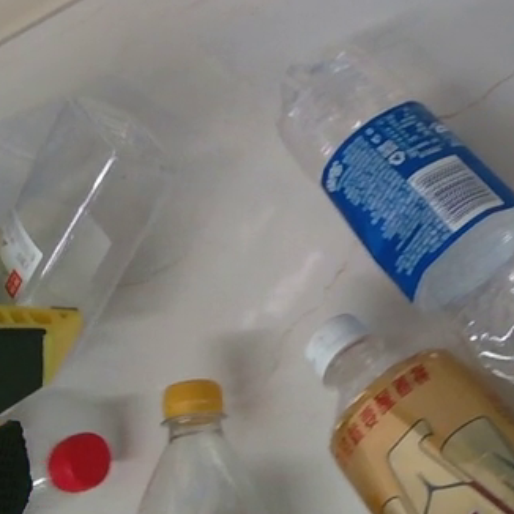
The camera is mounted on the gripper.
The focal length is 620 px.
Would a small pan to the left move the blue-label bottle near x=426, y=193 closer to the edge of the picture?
yes

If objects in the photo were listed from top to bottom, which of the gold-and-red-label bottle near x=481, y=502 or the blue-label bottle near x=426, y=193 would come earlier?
the blue-label bottle

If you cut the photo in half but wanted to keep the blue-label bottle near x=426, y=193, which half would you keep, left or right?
right

